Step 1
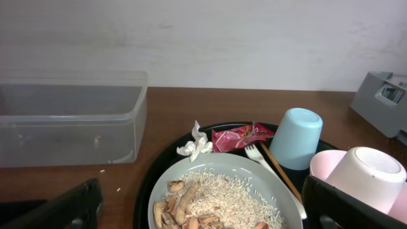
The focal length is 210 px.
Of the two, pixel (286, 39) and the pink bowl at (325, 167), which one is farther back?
pixel (286, 39)
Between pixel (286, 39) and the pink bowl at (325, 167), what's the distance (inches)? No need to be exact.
about 16 inches
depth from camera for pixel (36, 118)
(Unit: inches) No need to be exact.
about 10 inches
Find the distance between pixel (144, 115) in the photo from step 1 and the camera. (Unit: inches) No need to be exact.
about 15 inches
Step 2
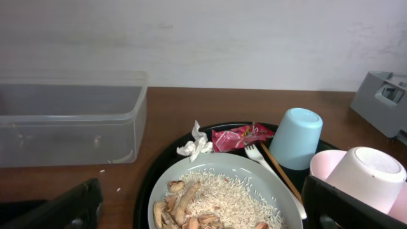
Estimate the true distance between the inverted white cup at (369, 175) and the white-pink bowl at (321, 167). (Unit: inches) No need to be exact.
about 3 inches
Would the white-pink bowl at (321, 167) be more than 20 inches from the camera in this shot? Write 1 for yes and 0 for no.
0
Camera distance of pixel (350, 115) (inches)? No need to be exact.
about 21 inches
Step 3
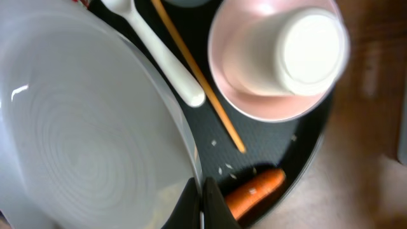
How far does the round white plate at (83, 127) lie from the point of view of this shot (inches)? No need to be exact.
about 5 inches
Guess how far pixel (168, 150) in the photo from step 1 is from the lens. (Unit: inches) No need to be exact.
about 14 inches
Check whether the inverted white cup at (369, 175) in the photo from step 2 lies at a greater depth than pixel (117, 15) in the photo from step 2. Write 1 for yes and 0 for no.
0
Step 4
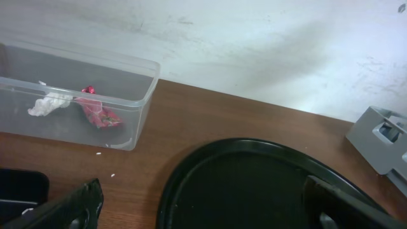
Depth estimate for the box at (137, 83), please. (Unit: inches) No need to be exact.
about 17 inches
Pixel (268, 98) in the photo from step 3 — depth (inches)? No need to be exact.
about 8 inches
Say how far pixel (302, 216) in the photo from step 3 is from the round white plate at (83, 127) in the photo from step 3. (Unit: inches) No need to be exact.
about 11 inches
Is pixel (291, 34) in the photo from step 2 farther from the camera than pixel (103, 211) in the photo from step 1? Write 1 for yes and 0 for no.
1
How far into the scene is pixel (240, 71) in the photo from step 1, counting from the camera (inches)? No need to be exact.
about 24 inches
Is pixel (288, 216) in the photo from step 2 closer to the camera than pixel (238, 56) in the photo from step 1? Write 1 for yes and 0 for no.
1
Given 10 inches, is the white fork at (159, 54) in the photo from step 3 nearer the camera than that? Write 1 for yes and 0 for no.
1
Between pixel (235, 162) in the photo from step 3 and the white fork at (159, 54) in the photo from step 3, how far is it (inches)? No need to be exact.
about 6 inches
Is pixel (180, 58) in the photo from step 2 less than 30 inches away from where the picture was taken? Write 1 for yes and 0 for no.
1
